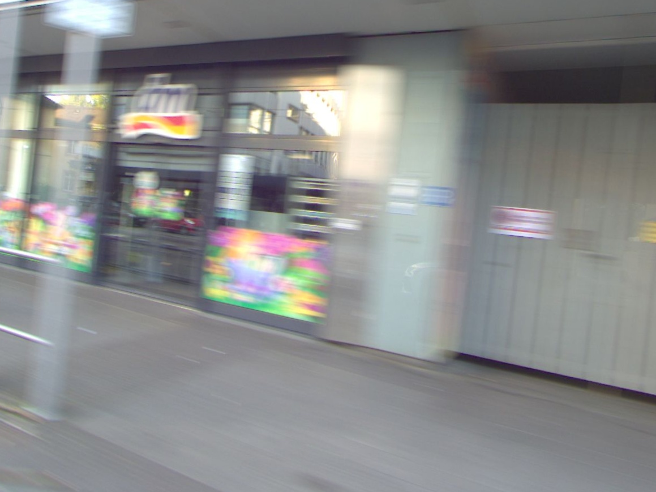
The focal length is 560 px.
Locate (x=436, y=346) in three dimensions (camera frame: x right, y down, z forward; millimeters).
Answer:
(1105, 996, 6012)

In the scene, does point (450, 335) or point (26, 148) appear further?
point (26, 148)

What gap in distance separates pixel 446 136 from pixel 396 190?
0.74m

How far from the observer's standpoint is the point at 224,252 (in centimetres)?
712

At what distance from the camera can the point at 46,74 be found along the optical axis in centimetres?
867

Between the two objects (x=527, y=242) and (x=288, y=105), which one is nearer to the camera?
(x=527, y=242)

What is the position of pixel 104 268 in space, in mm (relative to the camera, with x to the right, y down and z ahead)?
(-3798, 373, 9127)

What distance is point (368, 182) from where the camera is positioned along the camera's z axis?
6.31 m

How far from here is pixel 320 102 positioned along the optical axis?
25.0 ft

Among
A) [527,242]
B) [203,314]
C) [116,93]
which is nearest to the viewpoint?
[527,242]

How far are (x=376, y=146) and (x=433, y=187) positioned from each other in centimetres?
78

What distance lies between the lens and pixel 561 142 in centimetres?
630

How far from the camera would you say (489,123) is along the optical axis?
6583mm

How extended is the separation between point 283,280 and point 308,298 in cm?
39

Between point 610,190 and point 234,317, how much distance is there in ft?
14.5

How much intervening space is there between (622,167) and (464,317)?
2193 millimetres

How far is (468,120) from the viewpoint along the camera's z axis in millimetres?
6250

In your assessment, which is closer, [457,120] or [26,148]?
[457,120]

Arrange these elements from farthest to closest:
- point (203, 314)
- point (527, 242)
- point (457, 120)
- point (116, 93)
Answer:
1. point (116, 93)
2. point (203, 314)
3. point (527, 242)
4. point (457, 120)

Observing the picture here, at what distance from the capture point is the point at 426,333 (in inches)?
239

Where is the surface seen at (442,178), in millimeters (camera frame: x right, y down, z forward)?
(1173, -684, 6004)

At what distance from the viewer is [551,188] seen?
635cm

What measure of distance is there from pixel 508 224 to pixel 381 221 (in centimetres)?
141
